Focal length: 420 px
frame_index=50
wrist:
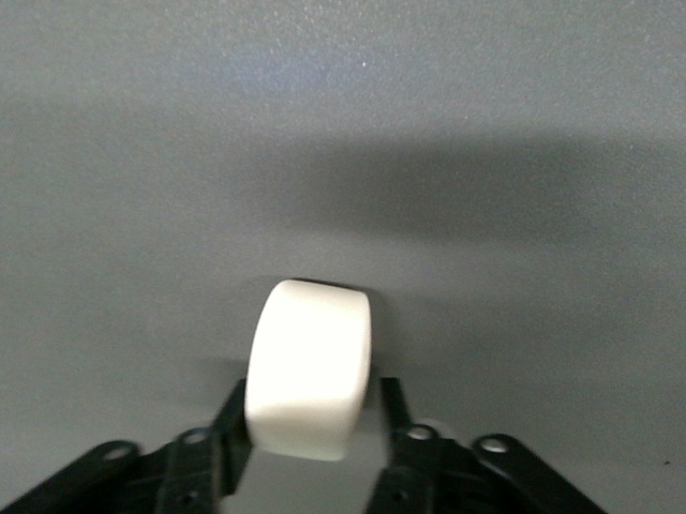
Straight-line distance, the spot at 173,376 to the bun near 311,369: 82 millimeters.
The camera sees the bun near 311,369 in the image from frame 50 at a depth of 121 millimeters.
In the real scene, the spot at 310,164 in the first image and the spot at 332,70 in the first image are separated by 29 millimeters, point to point.
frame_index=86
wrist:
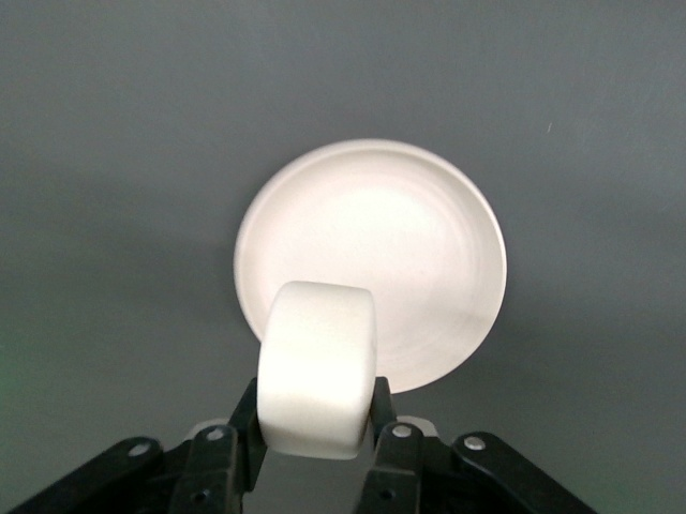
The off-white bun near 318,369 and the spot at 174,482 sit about 49 millimeters from each other.
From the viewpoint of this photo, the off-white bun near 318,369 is 131 millimeters away.
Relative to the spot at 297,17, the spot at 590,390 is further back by 78 millimeters.
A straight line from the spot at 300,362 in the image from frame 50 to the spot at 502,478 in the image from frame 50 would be 60 millimeters long.
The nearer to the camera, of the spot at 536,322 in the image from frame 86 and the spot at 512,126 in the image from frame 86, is the spot at 512,126 in the image from frame 86.
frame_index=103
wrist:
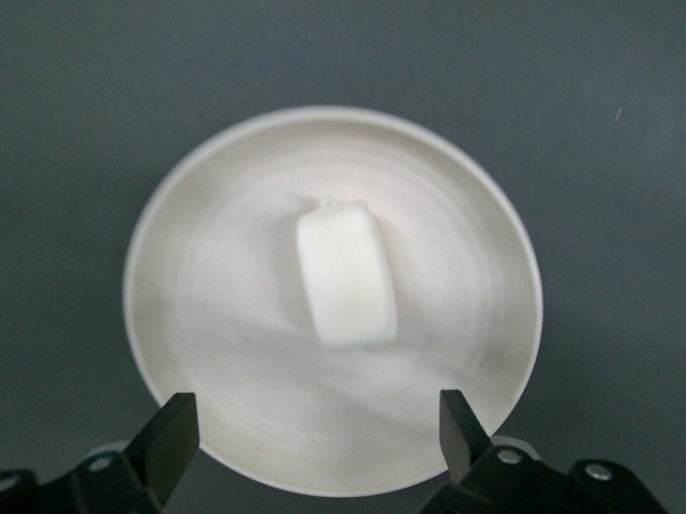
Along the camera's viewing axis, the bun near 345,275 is 212 millimeters out.
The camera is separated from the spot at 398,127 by 179 millimeters.
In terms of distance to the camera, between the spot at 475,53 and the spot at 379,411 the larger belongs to the spot at 379,411.
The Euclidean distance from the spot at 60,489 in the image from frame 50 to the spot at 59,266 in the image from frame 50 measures 91 millimeters.
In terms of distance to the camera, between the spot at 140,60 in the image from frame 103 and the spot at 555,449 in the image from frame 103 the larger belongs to the spot at 555,449 in the image from frame 103.
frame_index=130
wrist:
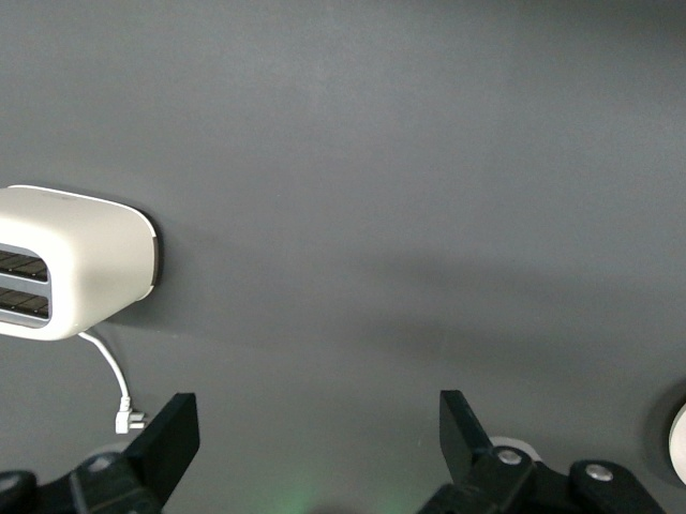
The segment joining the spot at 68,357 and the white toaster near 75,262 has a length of 303 millimeters.
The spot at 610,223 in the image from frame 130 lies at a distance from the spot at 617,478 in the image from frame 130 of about 487 millimeters.
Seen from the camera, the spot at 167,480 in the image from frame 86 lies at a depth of 106 millimeters.
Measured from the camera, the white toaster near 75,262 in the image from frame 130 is 414 millimeters away.
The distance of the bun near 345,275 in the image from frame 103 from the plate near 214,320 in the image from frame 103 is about 76 millimeters.
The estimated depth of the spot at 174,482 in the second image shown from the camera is 105 millimeters.
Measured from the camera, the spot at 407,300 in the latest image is 549 millimeters away.
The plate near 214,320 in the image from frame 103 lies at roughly 224 millimeters from the camera.
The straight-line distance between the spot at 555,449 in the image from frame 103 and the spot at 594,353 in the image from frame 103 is 64 millimeters.
